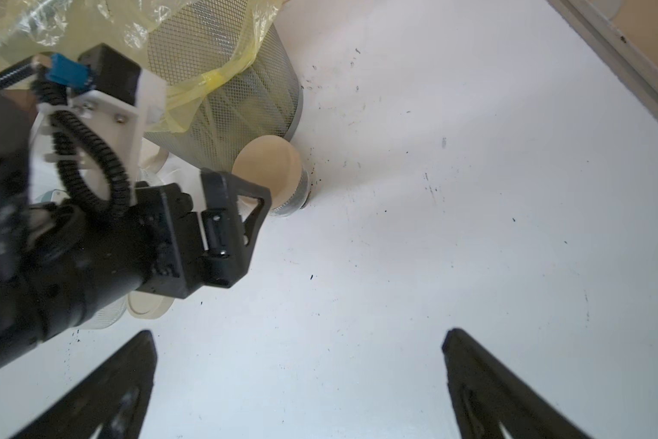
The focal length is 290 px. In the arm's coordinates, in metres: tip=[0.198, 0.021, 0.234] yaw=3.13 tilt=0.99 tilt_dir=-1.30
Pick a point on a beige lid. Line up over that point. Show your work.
Beige lid: at (274, 159)
Going straight down, the gripper lands at: (391, 345)
Error right in the picture ≈ -0.096 m
Error up in the picture ≈ 0.177 m
Picture right, in the arm's axes = (cos(yaw), sin(yaw)) = (cos(3.13), sin(3.13)) = (-1.000, 0.012)
Picture up, in the arm's axes = (-sin(yaw), cos(yaw)) = (-0.012, -1.000)
Move = error right · picture right + error up · picture up = -0.096 · (-1.000, 0.012) + 0.177 · (-0.012, -1.000) = (0.094, -0.178) m
Goal = tip + move = (0.198, 0.021) + (0.094, -0.178) = (0.292, -0.157) m
Distance to move = √(0.094² + (-0.178)²) = 0.201 m
Lined up before the move (within 0.02 m)? 0.201 ≥ 0.02, so no
